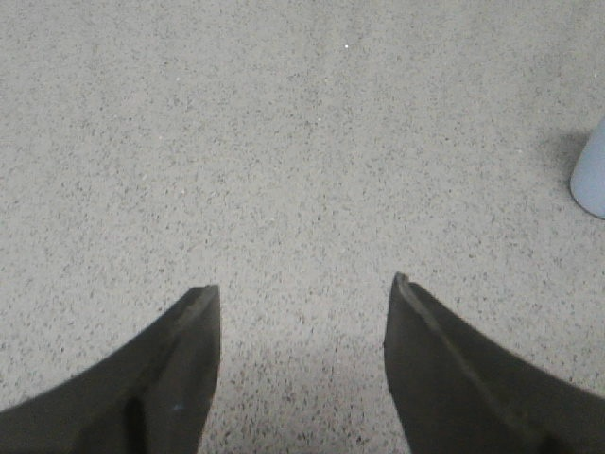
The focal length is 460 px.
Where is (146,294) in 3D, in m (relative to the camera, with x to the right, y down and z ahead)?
(-0.108, 0.061, 0.320)

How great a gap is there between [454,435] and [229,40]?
457mm

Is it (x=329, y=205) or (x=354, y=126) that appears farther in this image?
(x=354, y=126)

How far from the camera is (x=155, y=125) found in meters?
0.41

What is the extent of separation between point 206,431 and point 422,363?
0.721 ft

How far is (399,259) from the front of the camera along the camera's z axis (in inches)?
13.53

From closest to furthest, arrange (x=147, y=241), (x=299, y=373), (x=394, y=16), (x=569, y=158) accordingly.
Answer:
(x=299, y=373) < (x=147, y=241) < (x=569, y=158) < (x=394, y=16)

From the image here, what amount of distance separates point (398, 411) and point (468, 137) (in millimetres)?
347

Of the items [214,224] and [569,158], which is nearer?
[214,224]

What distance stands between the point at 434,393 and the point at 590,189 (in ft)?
1.10

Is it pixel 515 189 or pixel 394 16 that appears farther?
pixel 394 16

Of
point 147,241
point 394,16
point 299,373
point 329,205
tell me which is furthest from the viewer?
point 394,16

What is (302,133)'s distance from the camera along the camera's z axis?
0.41m

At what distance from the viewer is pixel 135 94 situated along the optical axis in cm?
42.7

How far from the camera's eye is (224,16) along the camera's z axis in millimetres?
497

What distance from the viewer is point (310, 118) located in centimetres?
42.0

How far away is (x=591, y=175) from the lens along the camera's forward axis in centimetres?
35.1

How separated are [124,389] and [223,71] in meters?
0.41

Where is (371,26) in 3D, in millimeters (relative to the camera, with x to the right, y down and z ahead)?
(73, -191, 498)

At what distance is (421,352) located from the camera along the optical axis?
0.10 m

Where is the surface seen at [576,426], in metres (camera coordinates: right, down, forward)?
(0.036, 0.029, 0.061)

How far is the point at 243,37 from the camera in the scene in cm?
48.0

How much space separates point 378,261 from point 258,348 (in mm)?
107
